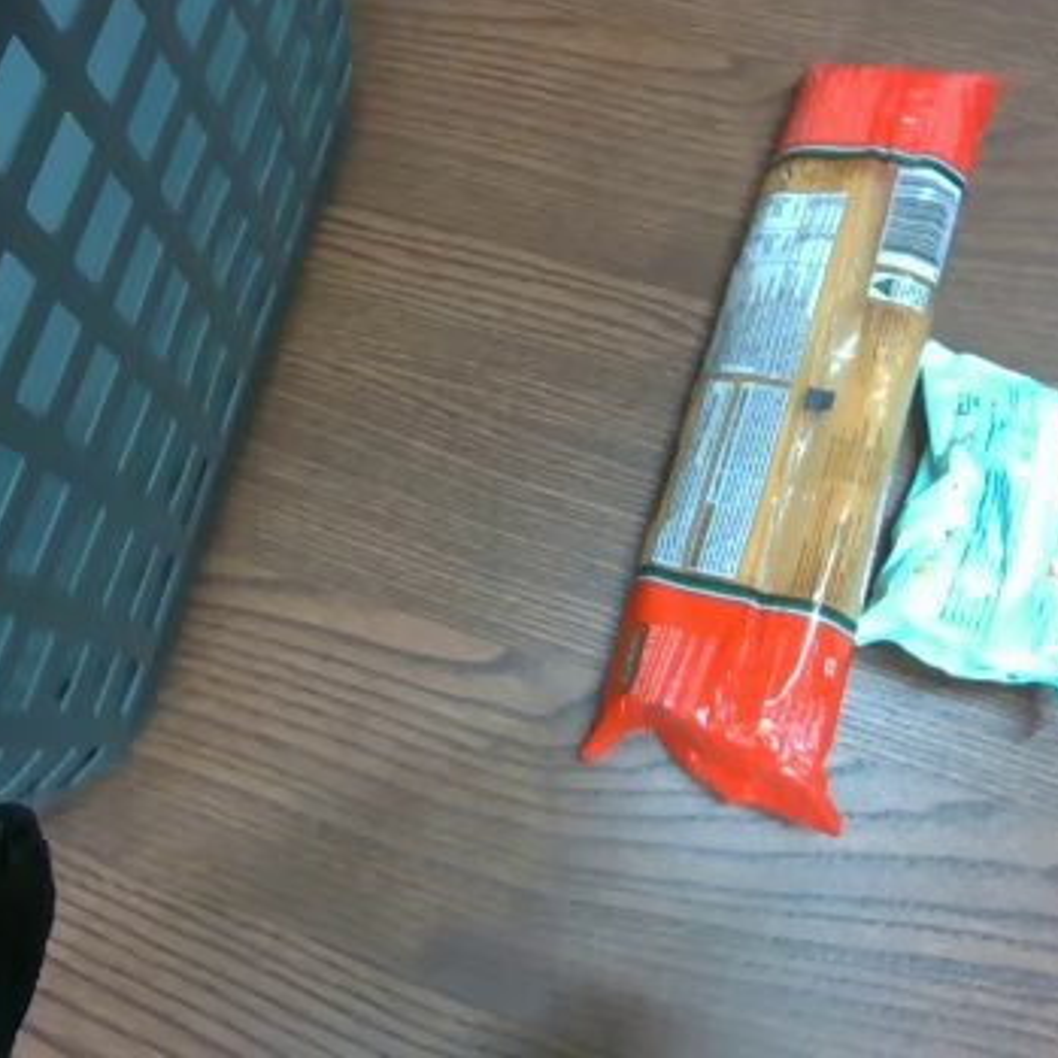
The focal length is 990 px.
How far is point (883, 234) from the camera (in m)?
0.359
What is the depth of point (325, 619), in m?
0.378
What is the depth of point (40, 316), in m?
0.226
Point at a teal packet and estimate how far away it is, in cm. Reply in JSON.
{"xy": [986, 601], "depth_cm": 33.4}
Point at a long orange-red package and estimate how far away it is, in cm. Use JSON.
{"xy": [738, 632], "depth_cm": 32.9}
